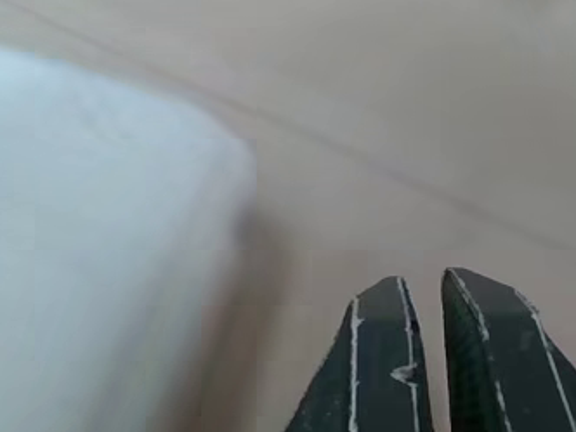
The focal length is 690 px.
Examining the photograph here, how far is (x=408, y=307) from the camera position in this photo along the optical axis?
3.26 inches

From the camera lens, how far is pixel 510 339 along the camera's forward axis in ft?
0.237

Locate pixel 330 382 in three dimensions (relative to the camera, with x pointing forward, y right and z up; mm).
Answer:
(71, 5, -17)

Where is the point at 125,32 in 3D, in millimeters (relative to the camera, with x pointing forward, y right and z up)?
(229, -52, 60)

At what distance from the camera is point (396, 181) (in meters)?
0.188

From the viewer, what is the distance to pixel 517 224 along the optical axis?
0.182 metres

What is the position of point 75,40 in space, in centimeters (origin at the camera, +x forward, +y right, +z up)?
(22.0, -6.5, 5.5)

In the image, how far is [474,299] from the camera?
0.081 m

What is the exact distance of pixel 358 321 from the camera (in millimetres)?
80

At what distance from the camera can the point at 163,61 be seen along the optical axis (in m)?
0.219

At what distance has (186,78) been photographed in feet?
0.696

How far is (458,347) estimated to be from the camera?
80mm
